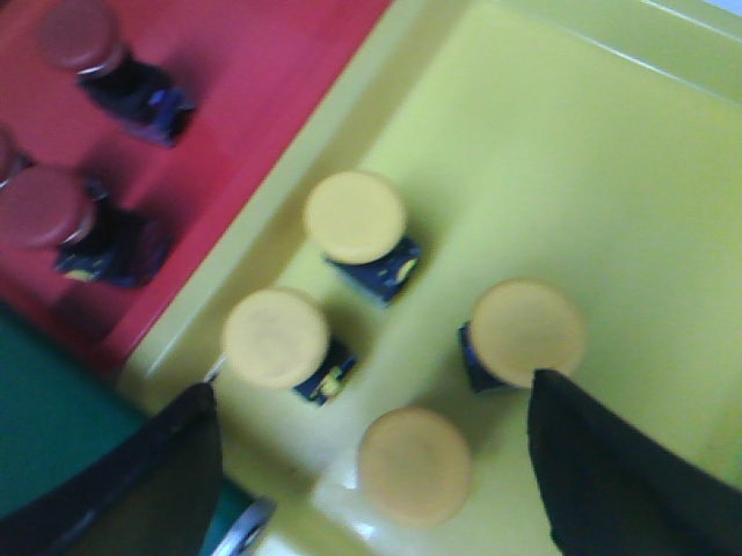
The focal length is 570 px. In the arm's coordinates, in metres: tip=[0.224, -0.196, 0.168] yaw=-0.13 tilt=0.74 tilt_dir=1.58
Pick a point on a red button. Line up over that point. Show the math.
Red button: pixel (44, 203)
Where the gripper would land: (415, 446)
Gap right in the image: about -0.141 m
Gap up in the image: about 0.096 m
Image right, in the arm's axes = (cos(yaw), sin(yaw)) = (cos(-0.13), sin(-0.13)) = (0.992, -0.130)
Image up, in the arm's axes = (-sin(yaw), cos(yaw)) = (0.130, 0.992)
Move = gap right * image right + gap up * image up = -0.141 * (0.992, -0.130) + 0.096 * (0.130, 0.992) = (-0.127, 0.114) m
New position = tip + move = (0.224, -0.196) + (-0.127, 0.114) = (0.097, -0.082) m
Length of the move = sqrt((-0.127)^2 + 0.114^2) = 0.171 m
Lined up to begin with (within 0.02 m)? 0.171 >= 0.02, so no
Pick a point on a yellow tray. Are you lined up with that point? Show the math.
Yellow tray: pixel (558, 139)
Where the gripper would land: (415, 446)
Gap right in the image: about 0.076 m
Gap up in the image: about 0.152 m
Image right, in the arm's axes = (cos(yaw), sin(yaw)) = (cos(-0.13), sin(-0.13)) = (0.992, -0.130)
Image up, in the arm's axes = (-sin(yaw), cos(yaw)) = (0.130, 0.992)
Move = gap right * image right + gap up * image up = 0.076 * (0.992, -0.130) + 0.152 * (0.130, 0.992) = (0.095, 0.141) m
New position = tip + move = (0.224, -0.196) + (0.095, 0.141) = (0.319, -0.055) m
Length of the move = sqrt(0.095^2 + 0.141^2) = 0.170 m
Lined up (within 0.02 m)? 0.170 >= 0.02, so no
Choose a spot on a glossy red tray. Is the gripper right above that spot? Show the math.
Glossy red tray: pixel (259, 63)
Where the gripper would land: (415, 446)
Gap right in the image: about -0.083 m
Gap up in the image: about 0.216 m
Image right, in the arm's axes = (cos(yaw), sin(yaw)) = (cos(-0.13), sin(-0.13)) = (0.992, -0.130)
Image up, in the arm's axes = (-sin(yaw), cos(yaw)) = (0.130, 0.992)
Move = gap right * image right + gap up * image up = -0.083 * (0.992, -0.130) + 0.216 * (0.130, 0.992) = (-0.054, 0.225) m
New position = tip + move = (0.224, -0.196) + (-0.054, 0.225) = (0.170, 0.029) m
Length of the move = sqrt((-0.054)^2 + 0.225^2) = 0.231 m
Lined up (within 0.02 m)? 0.231 >= 0.02, so no
